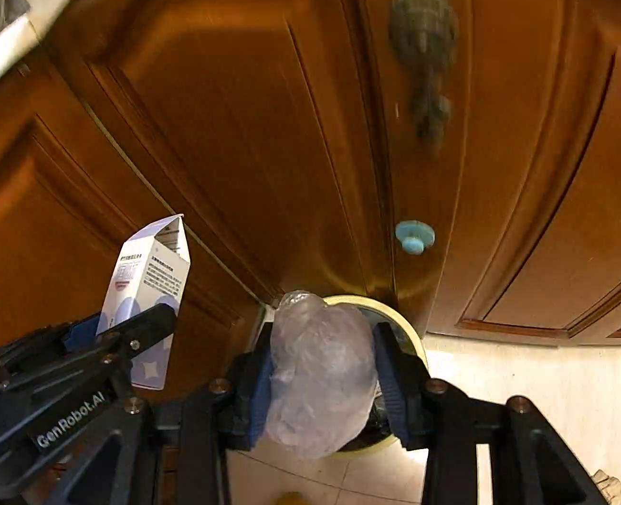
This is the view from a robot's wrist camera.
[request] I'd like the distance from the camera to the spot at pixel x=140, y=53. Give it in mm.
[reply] Estimated at 160mm.
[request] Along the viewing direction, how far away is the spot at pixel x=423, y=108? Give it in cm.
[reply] About 14.2cm from the camera.
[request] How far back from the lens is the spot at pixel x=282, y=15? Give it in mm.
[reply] Estimated at 121mm.
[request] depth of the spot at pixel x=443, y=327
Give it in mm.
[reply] About 490mm.
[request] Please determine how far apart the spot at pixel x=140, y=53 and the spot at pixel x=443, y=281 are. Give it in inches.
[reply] About 15.4in apart.
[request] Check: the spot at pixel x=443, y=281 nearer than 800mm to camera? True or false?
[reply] True
